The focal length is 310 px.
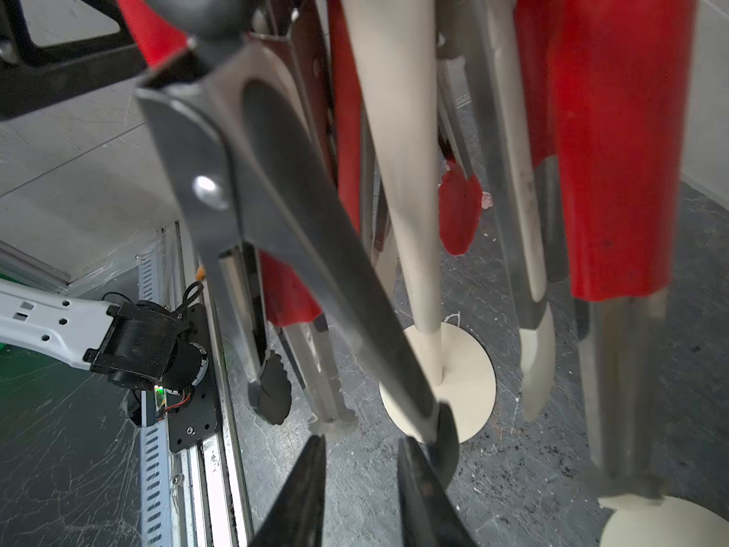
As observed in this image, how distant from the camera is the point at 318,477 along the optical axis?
78mm

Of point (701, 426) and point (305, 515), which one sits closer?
point (305, 515)

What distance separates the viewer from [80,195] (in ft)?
1.699

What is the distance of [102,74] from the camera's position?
0.127 metres

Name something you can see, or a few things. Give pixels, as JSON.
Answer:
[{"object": "steel black-tipped tong", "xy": [246, 156]}]

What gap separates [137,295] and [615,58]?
0.677 meters

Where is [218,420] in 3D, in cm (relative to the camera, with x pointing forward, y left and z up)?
(41.0, 19.5, -18.4)

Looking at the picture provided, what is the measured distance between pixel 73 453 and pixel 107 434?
53 mm

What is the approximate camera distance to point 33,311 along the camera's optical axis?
12.02 inches

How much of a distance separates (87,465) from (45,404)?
0.145 metres

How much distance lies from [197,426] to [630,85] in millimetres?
496

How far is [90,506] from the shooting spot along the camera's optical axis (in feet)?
1.287

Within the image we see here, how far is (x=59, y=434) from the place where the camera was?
0.450 metres

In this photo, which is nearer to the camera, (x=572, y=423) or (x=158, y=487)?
(x=572, y=423)

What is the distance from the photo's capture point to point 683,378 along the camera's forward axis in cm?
32.9

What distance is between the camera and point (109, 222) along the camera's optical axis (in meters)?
0.569

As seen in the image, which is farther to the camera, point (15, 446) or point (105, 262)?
point (105, 262)

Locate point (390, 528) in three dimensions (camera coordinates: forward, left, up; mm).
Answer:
(321, -27, -250)
